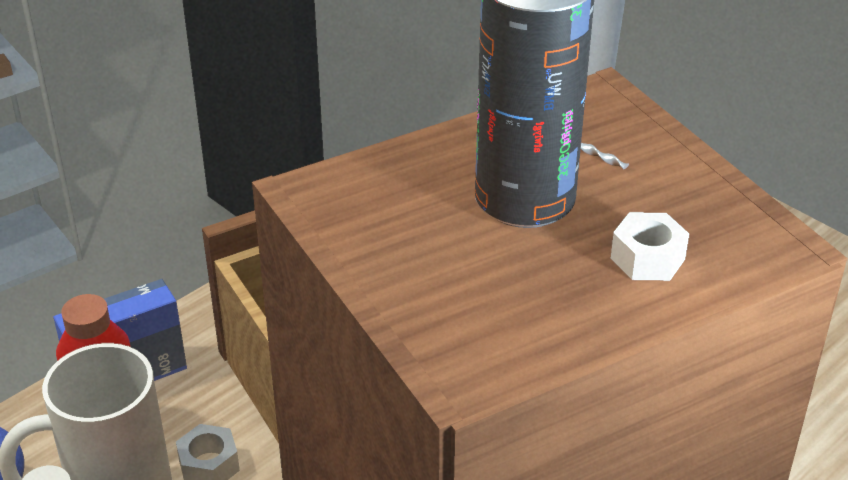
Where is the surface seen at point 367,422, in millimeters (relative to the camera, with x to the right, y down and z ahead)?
(-28, 92, 671)

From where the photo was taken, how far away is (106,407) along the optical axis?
89.8cm

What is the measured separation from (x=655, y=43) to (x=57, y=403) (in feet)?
8.18

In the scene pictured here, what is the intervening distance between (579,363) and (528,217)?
9.6cm

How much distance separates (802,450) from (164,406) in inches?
18.09

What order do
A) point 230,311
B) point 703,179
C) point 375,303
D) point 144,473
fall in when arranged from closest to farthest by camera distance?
point 375,303
point 703,179
point 144,473
point 230,311

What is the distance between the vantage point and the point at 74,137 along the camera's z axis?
2.86m

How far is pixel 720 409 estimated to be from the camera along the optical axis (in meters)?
0.69

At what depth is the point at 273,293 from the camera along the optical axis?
751mm

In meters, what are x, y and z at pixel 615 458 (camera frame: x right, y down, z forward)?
(0.095, 0.108, 0.662)

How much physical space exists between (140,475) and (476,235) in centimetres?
31.2

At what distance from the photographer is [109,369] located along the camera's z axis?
0.88 meters

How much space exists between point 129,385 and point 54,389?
5.2 cm

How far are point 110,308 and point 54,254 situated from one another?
165.6 centimetres

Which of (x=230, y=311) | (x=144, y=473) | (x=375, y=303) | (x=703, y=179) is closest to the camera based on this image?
(x=375, y=303)

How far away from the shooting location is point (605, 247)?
0.68 meters

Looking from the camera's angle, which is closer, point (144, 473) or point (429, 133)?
point (429, 133)

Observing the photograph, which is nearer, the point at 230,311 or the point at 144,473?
the point at 144,473

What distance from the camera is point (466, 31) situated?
3.20 metres

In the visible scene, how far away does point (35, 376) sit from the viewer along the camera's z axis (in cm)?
231.5

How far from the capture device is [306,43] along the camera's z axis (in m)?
2.23

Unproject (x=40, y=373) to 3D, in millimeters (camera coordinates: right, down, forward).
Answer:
(-665, 231, 2320)
